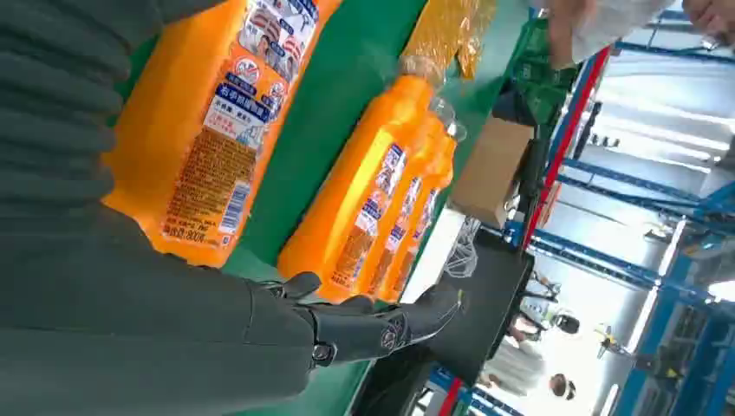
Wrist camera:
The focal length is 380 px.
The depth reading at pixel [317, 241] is 16.5 inches.
